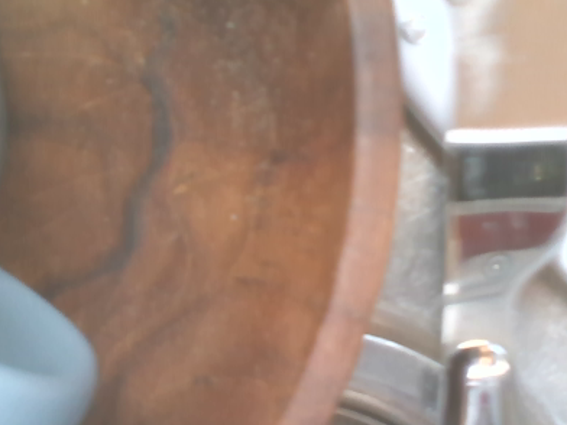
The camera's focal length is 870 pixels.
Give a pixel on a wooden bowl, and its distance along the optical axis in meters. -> <226, 62>, 0.152 metres
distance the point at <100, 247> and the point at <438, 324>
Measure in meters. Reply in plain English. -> The 3D distance between the point at <100, 247> and the point at <438, 324> comes to 0.065 metres.
